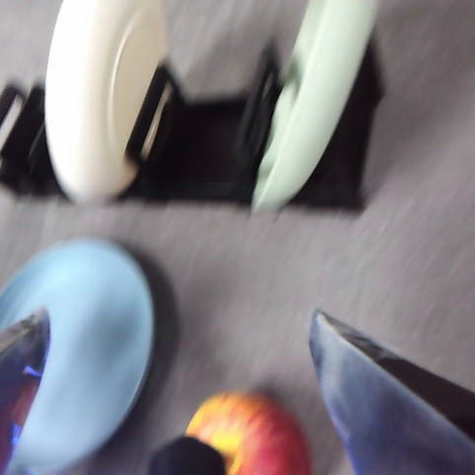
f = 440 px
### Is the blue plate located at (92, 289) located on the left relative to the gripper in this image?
Yes.

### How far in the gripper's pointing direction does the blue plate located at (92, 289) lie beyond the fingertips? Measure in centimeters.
25.9 centimeters.

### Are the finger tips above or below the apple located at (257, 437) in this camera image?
Above.

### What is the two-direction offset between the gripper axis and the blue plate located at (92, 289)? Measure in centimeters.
Left 8.3 centimeters, then down 12.7 centimeters.

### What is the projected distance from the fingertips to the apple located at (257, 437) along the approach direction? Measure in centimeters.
6.9 centimeters.

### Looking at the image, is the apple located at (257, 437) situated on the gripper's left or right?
Right.

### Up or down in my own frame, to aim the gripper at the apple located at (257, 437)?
Down.

